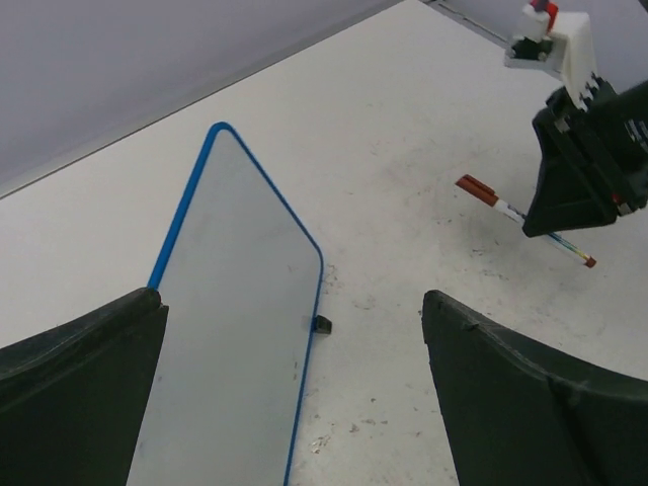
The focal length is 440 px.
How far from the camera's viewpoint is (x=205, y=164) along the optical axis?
0.988 ft

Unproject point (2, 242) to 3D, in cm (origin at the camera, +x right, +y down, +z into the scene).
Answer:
(-38.5, -0.1, 50.3)

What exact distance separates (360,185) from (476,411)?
484 millimetres

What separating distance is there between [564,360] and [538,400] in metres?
0.018

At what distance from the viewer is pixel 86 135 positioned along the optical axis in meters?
0.610

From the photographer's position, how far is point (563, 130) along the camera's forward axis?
1.035 feet

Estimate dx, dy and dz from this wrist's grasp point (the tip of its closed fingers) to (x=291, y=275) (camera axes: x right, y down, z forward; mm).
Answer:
(-19, 12, 259)

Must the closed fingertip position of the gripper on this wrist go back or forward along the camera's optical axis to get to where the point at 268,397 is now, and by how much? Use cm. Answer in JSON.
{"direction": "forward", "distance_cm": 20.4}

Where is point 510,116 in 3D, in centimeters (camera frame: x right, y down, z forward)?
(27.3, -18.5, 65.3)

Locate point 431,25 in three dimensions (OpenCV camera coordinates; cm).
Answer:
(18.9, -38.2, 78.0)

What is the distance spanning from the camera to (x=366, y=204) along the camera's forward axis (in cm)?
55.5

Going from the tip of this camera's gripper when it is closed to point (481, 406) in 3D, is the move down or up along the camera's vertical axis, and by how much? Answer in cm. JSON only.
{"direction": "down", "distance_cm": 1.8}

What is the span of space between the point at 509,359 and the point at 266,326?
0.951 ft

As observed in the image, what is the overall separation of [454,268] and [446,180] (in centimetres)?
13.4

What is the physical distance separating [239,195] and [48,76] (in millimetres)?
380

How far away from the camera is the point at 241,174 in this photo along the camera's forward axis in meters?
0.346

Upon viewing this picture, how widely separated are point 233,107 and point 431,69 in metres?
0.324

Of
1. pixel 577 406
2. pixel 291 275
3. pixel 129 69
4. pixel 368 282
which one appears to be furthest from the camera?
pixel 129 69

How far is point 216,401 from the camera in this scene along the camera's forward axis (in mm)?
291

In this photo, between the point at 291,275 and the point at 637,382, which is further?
the point at 291,275

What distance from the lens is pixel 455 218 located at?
1.799 ft

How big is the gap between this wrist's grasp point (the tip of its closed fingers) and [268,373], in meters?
0.228

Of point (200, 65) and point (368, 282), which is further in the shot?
point (200, 65)

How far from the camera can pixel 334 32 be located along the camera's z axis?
0.782 m

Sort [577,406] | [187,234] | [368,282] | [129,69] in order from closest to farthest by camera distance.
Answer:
1. [577,406]
2. [187,234]
3. [368,282]
4. [129,69]

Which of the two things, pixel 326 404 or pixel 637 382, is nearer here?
pixel 637 382

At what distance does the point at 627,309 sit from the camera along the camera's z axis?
488 millimetres
